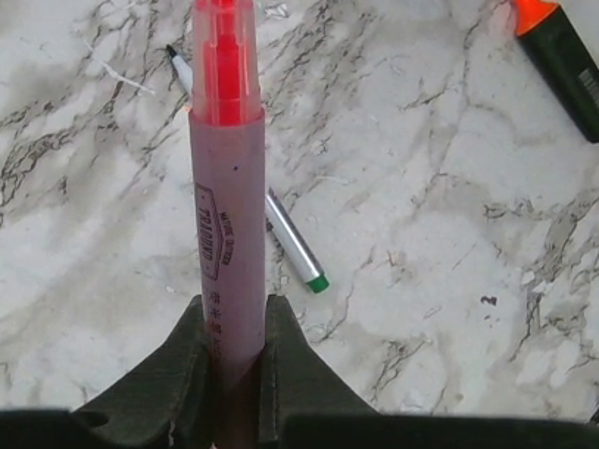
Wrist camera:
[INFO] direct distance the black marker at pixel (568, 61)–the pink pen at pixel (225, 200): 11.0 in
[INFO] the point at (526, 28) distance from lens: 12.0 in
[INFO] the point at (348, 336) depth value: 11.4 in
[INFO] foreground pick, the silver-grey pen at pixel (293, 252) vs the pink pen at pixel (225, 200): the pink pen
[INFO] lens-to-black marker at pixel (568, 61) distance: 12.0 in
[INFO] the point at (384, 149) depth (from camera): 11.6 in
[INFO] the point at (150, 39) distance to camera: 10.5 in
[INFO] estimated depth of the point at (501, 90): 12.3 in
